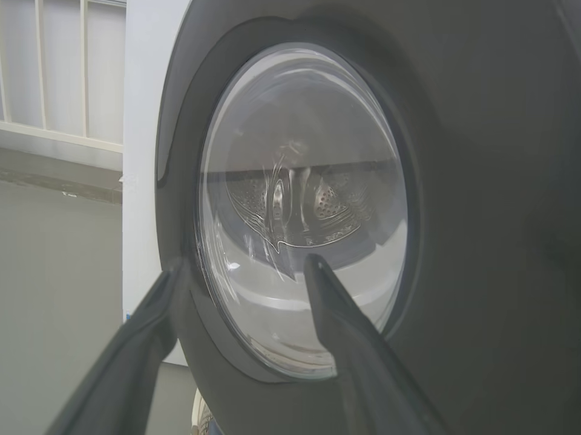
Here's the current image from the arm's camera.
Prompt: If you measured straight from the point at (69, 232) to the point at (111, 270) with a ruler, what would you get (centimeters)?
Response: Around 29.5 cm.

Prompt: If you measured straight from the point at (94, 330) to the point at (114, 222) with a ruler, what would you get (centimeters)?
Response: Around 59.5 cm.

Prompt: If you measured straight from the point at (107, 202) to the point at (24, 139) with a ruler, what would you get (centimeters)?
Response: Around 57.9 cm.

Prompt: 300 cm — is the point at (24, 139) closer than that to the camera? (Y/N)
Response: Y.

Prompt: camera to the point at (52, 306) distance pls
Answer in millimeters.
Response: Around 674 mm.

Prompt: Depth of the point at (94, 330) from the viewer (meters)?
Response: Around 0.649 m.

